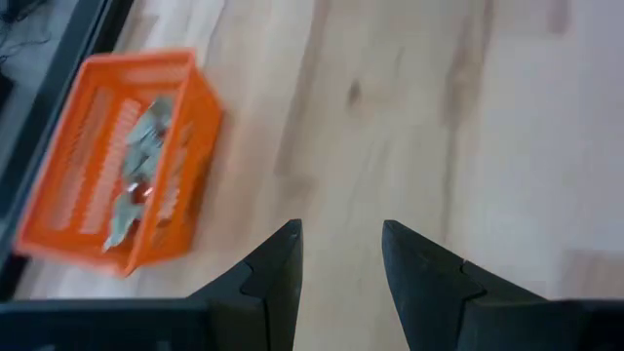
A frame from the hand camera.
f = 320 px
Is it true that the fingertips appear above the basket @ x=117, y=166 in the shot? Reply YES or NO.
NO

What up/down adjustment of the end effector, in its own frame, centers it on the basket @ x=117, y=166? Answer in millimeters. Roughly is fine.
down by 27 mm

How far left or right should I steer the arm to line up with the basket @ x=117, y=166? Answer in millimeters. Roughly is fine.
left by 180 mm

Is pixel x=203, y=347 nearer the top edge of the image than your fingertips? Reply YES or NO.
NO

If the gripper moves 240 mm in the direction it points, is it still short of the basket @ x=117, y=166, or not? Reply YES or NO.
NO

